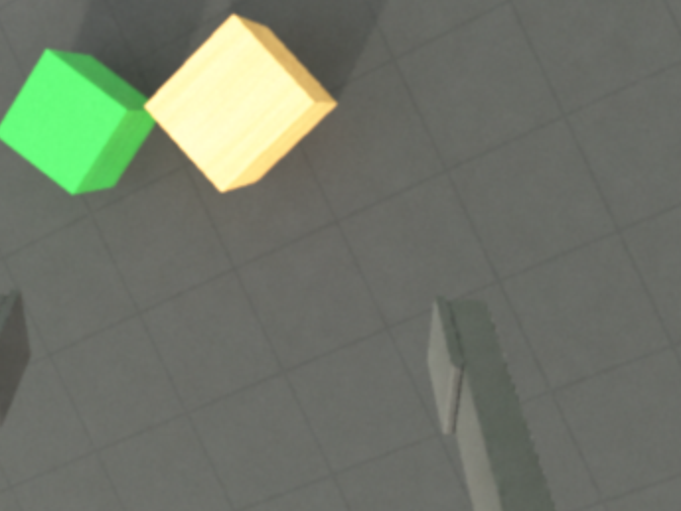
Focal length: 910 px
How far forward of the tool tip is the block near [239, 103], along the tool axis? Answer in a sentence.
The forward distance from the fingertips along the tool axis to the block near [239, 103] is 75 millimeters.
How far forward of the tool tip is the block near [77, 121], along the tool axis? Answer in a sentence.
The forward distance from the fingertips along the tool axis to the block near [77, 121] is 89 millimeters.
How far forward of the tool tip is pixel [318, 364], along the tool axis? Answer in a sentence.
The forward distance from the fingertips along the tool axis to pixel [318, 364] is 76 millimeters.
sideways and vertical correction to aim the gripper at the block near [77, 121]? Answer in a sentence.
Before approaching the block near [77, 121], the arm must first move 45 millimeters to the left and 1 millimeter up.
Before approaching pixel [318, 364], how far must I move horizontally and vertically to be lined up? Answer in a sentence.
Relative to where the gripper currently aims, pixel [318, 364] lies 20 millimeters to the right and 68 millimeters down.
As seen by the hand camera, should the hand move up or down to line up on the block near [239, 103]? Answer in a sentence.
In the camera picture, the jaws need to travel toward the block near [239, 103] by going up.
